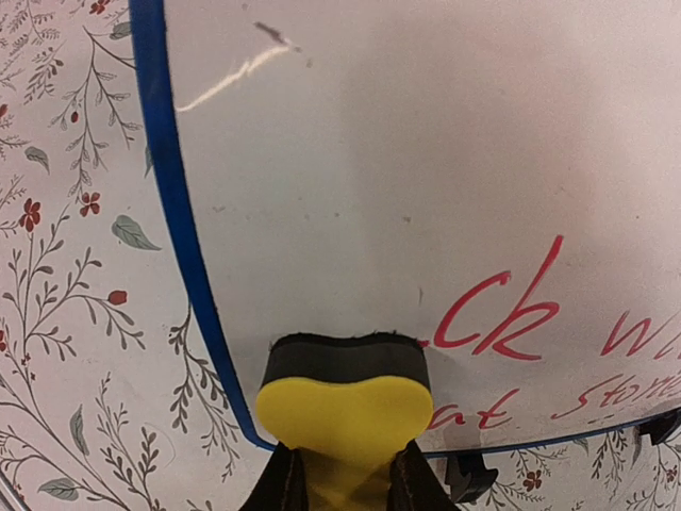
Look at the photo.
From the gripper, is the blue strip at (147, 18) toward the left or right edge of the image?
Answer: left
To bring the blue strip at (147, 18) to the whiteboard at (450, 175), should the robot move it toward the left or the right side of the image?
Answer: right
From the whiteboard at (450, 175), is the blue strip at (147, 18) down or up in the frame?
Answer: up
